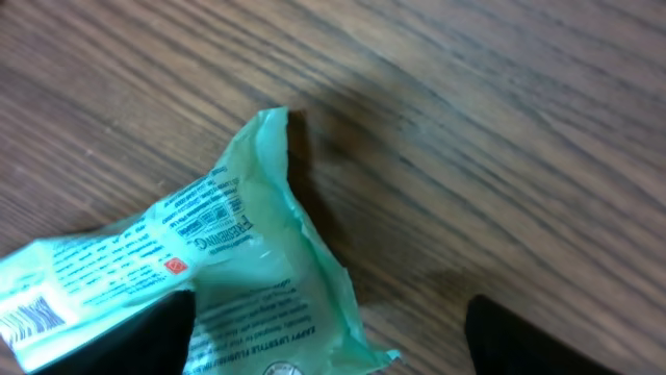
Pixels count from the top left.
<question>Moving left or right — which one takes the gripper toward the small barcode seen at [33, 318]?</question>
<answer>left</answer>
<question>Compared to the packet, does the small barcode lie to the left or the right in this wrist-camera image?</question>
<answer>left</answer>
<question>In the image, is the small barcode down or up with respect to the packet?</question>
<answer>down</answer>
